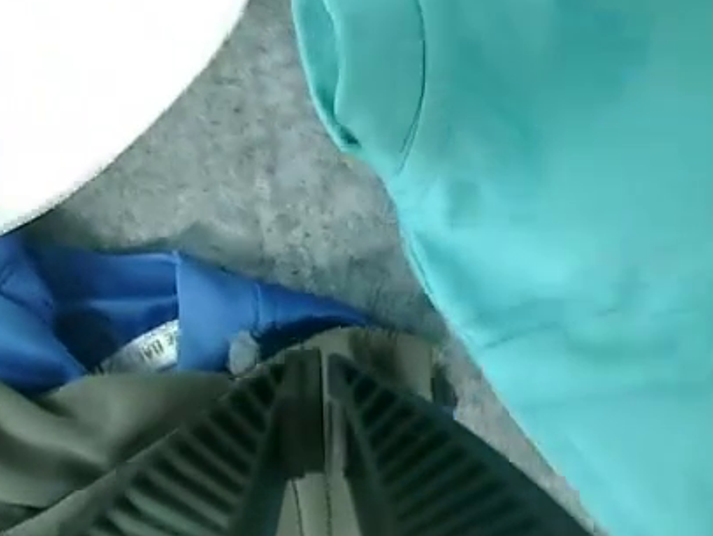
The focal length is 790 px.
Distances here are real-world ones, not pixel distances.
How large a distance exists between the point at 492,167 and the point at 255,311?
68 millimetres

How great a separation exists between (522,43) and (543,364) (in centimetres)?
8.0

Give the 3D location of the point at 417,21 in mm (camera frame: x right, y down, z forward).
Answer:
(13, -51, 163)

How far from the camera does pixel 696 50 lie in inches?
7.00

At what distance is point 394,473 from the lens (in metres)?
0.10

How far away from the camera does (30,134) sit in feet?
0.62

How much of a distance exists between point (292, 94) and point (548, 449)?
0.12 m

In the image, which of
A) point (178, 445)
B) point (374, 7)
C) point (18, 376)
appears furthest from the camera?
point (18, 376)

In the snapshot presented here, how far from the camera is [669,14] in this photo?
17.6cm

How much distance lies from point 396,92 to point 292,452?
0.08 metres

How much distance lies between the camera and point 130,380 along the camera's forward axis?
0.612 ft

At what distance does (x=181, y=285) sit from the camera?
0.20 m

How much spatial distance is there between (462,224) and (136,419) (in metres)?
0.09

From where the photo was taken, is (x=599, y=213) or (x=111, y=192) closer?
(x=599, y=213)

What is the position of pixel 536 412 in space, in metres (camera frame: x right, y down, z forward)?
(0.047, 0.037, 0.208)

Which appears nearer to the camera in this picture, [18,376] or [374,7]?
[374,7]

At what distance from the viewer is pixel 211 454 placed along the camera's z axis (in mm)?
105

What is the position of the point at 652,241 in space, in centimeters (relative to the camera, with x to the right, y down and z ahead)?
(7.0, -0.6, 18.6)

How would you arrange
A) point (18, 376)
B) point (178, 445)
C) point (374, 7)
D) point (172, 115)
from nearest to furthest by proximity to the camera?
point (178, 445) < point (374, 7) < point (18, 376) < point (172, 115)

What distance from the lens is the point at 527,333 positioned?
0.658ft

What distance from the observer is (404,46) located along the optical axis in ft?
0.54

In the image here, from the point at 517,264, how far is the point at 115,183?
10.7cm
